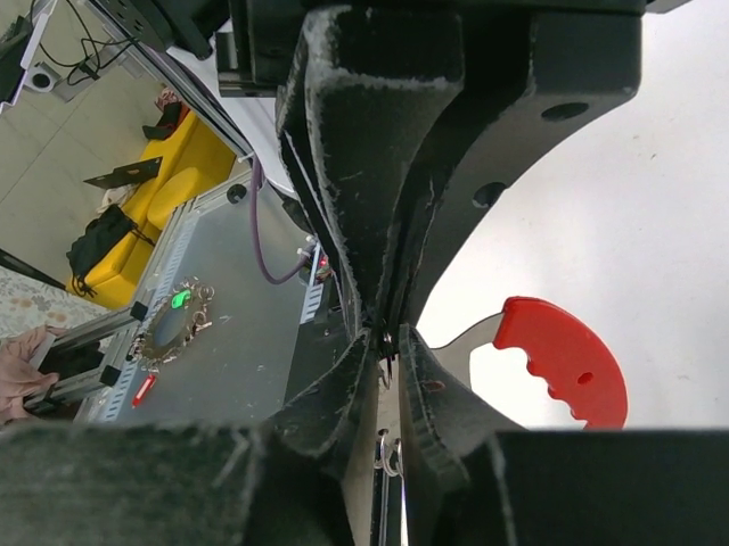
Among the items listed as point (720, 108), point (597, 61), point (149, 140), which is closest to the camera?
point (597, 61)

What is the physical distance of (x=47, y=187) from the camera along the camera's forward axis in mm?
2700

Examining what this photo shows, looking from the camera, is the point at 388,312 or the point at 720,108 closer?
the point at 388,312

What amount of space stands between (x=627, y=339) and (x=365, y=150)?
0.35 meters

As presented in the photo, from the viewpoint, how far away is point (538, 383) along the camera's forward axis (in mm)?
391

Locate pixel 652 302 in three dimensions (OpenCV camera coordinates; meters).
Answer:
(0.228, 0.023, 0.374)

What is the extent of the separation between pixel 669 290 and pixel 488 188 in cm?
33.9

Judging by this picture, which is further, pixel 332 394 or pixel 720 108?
pixel 720 108

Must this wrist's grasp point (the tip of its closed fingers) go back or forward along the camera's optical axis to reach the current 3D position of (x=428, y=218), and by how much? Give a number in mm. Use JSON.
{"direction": "back", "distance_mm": 35}

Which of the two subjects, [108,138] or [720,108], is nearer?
[720,108]

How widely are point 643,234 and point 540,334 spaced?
0.31 metres

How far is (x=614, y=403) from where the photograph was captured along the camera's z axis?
0.618ft

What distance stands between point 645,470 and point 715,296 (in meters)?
0.40

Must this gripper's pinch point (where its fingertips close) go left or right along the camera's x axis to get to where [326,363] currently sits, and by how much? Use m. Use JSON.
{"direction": "left", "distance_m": 0.048}

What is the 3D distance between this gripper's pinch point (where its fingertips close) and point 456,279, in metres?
0.37

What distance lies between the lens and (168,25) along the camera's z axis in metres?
0.35

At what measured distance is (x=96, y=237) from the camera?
2568 mm

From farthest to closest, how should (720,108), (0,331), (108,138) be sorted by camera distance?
1. (108,138)
2. (0,331)
3. (720,108)

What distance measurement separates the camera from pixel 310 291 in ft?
2.10

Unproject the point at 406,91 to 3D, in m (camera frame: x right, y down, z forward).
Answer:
(0.006, -0.026, 0.070)

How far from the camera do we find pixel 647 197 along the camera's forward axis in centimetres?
43.2

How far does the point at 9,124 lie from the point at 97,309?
103.8 centimetres

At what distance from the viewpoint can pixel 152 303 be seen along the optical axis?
88.4 centimetres

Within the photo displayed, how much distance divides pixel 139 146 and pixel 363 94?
3573mm

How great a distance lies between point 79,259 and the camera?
2549 mm

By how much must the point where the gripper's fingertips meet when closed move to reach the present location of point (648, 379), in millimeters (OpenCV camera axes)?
(199, 58, 194)

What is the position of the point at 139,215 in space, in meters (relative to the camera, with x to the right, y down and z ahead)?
(-1.179, -0.302, 2.651)
